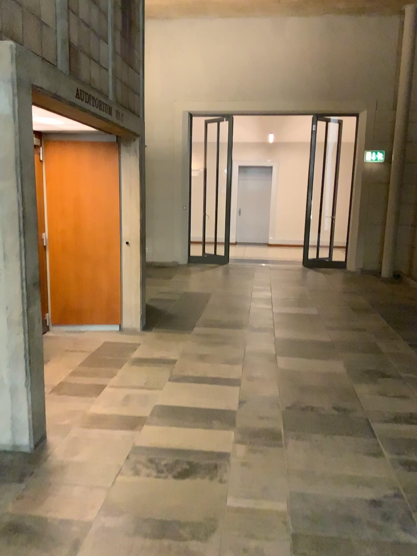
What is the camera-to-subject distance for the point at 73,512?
2.21m

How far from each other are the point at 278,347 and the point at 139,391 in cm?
162

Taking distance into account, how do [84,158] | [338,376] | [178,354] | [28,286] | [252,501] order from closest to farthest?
1. [252,501]
2. [28,286]
3. [338,376]
4. [178,354]
5. [84,158]

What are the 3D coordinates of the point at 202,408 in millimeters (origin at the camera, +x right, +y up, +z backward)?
(-41, -980, -3322)

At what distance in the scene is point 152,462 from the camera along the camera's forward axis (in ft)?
8.65

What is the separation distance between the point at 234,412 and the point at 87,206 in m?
2.76

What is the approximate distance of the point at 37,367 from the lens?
2.73 m

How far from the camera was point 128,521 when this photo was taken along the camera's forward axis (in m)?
2.16

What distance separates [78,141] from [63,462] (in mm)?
3142

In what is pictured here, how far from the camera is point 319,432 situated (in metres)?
3.02

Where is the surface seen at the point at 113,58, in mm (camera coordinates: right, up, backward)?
(-949, 2138, -4637)

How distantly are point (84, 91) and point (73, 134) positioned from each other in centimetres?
119

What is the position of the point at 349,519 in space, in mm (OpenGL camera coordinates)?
(679, -1182, -2211)

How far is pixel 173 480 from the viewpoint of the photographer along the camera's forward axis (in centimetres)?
248

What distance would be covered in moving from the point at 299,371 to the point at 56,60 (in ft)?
10.3

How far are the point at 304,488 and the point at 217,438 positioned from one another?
66 centimetres

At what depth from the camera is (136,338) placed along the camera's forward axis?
4855 millimetres

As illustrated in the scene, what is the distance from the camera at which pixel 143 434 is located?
2949 millimetres

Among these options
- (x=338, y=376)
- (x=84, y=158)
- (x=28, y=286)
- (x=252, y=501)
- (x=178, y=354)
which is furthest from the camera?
(x=84, y=158)

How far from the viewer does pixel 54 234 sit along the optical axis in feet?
16.1

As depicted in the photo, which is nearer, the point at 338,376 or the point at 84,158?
the point at 338,376

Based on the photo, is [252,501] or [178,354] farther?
[178,354]
